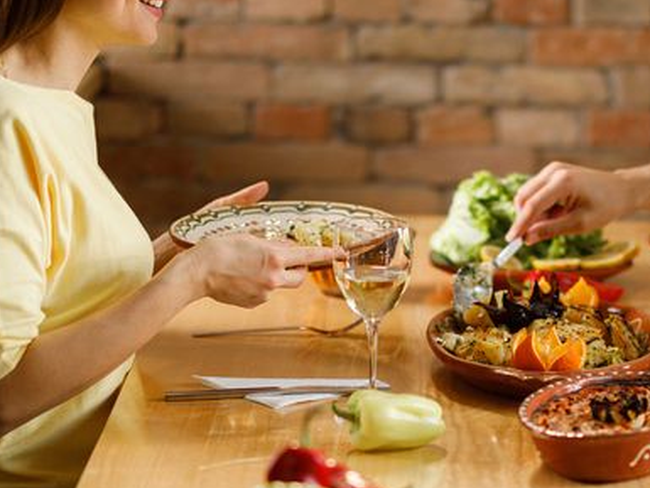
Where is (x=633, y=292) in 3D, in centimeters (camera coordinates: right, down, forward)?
(45, 7, 252)

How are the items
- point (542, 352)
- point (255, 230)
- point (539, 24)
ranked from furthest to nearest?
point (539, 24), point (255, 230), point (542, 352)

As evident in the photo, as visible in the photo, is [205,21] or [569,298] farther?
[205,21]

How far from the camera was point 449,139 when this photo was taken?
378cm

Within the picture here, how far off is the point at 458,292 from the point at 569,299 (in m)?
0.15

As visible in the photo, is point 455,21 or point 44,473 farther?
point 455,21

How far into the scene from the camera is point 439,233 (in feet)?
8.69

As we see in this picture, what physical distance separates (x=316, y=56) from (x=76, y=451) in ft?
6.11

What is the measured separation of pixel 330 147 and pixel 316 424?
202 centimetres

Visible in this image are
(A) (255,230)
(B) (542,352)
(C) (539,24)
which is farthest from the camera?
(C) (539,24)

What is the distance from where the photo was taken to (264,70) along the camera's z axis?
3.79m

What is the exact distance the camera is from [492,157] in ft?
12.4

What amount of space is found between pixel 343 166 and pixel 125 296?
175 centimetres

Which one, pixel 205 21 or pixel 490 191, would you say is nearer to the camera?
pixel 490 191

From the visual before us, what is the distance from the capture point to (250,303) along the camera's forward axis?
2.03 m

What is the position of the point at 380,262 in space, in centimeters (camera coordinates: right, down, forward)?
(6, 2, 197)

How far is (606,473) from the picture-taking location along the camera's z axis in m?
1.62

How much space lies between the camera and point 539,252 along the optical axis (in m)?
2.58

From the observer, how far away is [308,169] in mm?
3832

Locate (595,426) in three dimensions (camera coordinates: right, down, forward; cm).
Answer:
(26, 17, 164)

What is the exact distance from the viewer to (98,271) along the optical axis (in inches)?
82.6

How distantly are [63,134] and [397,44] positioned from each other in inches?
68.7

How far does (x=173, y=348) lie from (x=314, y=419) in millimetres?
379
